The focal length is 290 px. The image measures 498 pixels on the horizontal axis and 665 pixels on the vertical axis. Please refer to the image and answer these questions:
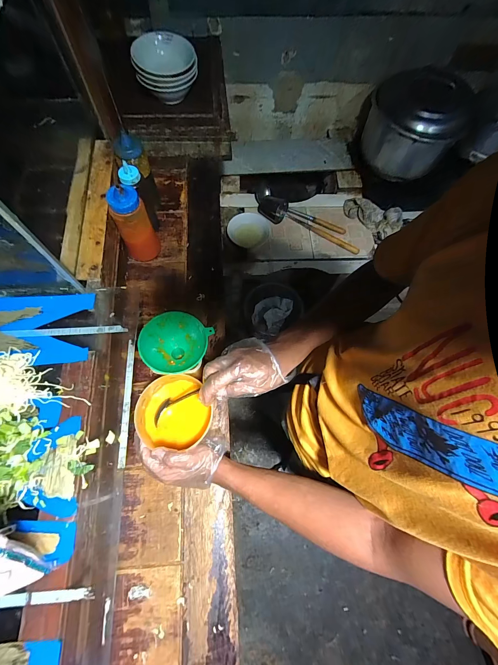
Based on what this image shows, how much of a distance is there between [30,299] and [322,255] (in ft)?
3.032

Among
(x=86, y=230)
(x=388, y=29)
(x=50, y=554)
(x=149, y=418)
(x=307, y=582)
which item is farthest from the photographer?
(x=307, y=582)

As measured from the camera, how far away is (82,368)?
18.99 inches

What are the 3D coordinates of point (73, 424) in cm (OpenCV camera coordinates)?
(-27.1, 14.2, 44.7)

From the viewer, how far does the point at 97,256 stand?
56.5 centimetres

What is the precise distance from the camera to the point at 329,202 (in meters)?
1.216

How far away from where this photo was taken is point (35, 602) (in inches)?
14.64

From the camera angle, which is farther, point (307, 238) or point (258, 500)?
point (307, 238)

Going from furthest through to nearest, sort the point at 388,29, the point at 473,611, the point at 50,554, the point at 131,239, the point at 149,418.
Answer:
the point at 388,29 > the point at 131,239 > the point at 149,418 > the point at 50,554 > the point at 473,611

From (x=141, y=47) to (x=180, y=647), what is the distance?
1.266 m

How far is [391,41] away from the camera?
1.045 metres

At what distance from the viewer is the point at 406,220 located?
1.295 meters

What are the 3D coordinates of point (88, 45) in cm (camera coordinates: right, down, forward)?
(-32.3, -57.7, 58.4)

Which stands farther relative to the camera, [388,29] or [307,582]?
[307,582]

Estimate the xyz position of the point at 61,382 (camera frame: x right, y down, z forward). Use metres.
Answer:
(-0.304, 0.081, 0.469)

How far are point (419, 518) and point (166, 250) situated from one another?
0.695 meters

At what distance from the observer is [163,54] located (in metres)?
0.737

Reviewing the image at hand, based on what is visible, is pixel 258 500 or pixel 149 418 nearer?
pixel 258 500

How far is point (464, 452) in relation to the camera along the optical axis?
8.58 inches

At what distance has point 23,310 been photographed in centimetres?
51.0

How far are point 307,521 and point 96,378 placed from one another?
0.390 meters

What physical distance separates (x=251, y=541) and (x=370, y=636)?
1.900 feet

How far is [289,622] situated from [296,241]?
152.0 cm
